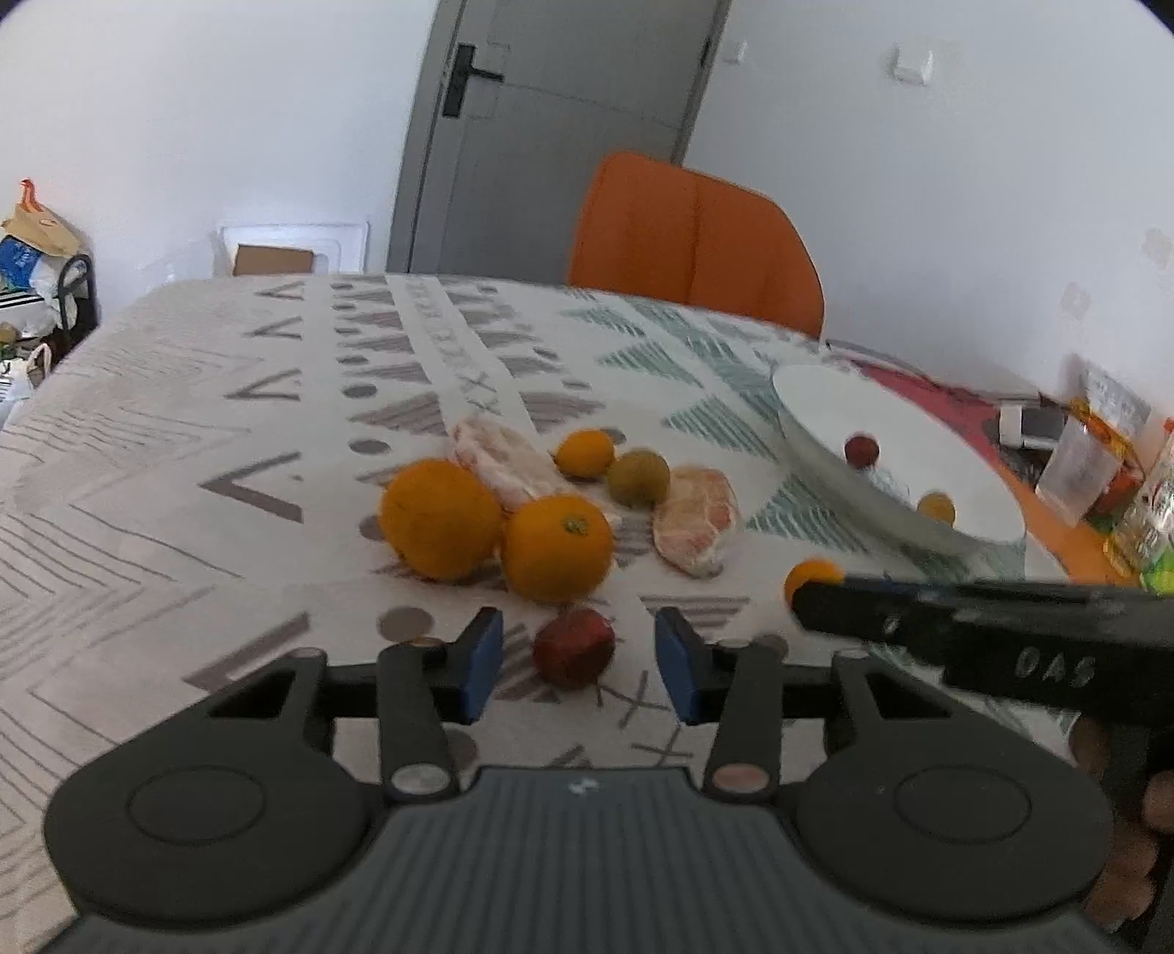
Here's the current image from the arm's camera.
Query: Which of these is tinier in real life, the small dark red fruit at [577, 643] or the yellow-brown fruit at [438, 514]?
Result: the small dark red fruit
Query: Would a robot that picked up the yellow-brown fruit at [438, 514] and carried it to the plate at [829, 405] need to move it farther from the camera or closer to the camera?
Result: farther
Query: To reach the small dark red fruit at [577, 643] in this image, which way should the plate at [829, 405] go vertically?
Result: down
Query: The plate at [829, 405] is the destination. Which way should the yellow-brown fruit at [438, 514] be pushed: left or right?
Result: right
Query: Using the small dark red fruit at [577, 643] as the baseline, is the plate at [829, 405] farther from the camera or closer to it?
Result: farther
